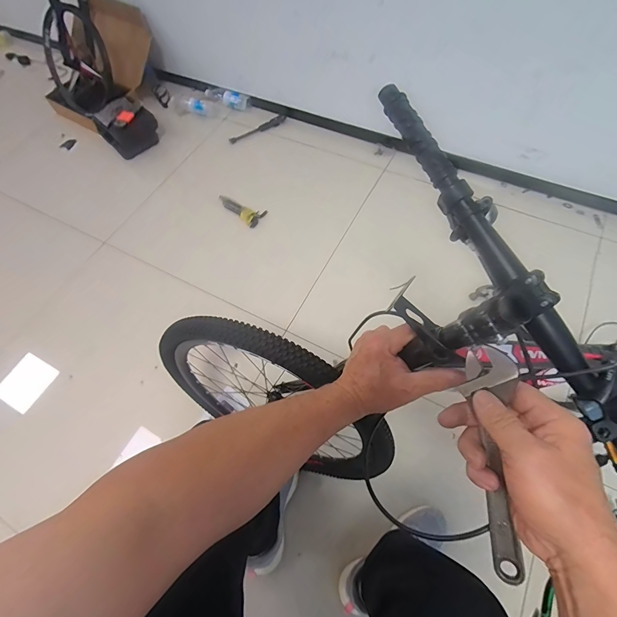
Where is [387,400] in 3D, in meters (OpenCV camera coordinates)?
(0.089, 0.104, 0.389)

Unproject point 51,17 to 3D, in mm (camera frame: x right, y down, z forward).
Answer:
(-1014, -1147, 1358)

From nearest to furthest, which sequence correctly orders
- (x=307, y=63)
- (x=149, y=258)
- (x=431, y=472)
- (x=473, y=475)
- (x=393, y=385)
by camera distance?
(x=473, y=475), (x=393, y=385), (x=431, y=472), (x=149, y=258), (x=307, y=63)

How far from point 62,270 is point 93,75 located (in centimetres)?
93.9

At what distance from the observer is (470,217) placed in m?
0.36

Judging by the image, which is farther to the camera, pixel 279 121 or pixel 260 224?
pixel 279 121

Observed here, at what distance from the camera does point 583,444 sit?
248 millimetres

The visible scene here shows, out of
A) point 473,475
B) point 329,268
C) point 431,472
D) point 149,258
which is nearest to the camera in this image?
point 473,475

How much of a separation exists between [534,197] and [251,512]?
1444mm

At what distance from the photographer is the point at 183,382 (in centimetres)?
78.4

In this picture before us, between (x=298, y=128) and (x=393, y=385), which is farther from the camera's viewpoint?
(x=298, y=128)

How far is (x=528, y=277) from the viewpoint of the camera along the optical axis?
331 mm

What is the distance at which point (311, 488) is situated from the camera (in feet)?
2.94

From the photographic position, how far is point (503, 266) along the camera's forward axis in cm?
34.8

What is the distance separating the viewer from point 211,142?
4.900ft

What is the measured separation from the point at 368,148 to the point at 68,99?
53.52 inches

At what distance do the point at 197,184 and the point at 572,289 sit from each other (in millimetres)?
1369

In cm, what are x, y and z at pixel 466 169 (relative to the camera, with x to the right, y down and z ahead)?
(62.1, -54.7, 135.6)

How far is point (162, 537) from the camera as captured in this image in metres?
0.23

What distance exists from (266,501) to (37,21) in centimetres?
269.2

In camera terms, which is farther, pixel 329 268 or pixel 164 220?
pixel 164 220

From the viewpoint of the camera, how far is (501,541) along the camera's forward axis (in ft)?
0.95

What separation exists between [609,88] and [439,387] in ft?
4.34
